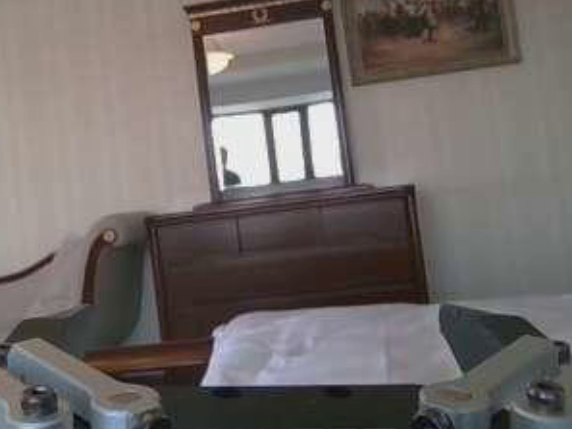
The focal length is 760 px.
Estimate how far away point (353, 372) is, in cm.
109.3
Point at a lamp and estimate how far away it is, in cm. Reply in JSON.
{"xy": [216, 58], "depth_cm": 368.1}
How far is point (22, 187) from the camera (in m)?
3.827
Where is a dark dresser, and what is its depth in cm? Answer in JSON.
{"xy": [341, 247], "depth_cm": 313.4}
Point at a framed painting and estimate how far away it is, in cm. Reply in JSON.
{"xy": [426, 12], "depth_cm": 357.7}
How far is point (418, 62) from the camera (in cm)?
357.4
